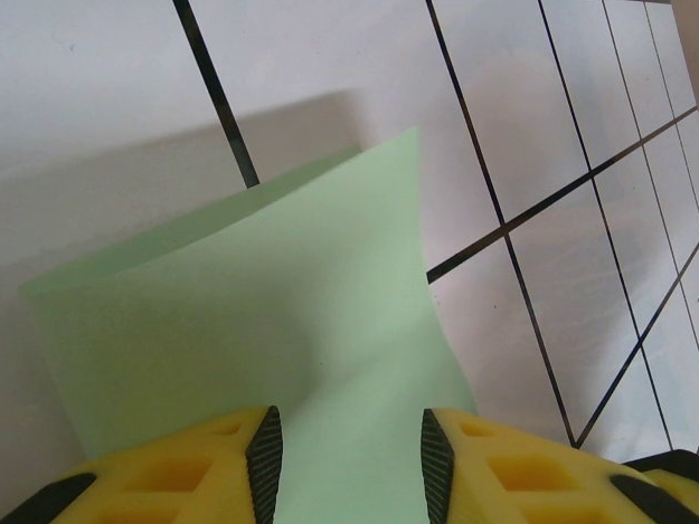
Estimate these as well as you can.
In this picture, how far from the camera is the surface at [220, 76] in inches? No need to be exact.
Approximately 4 inches
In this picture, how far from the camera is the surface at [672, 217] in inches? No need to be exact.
Approximately 13 inches
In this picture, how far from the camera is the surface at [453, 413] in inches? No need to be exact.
Approximately 3 inches
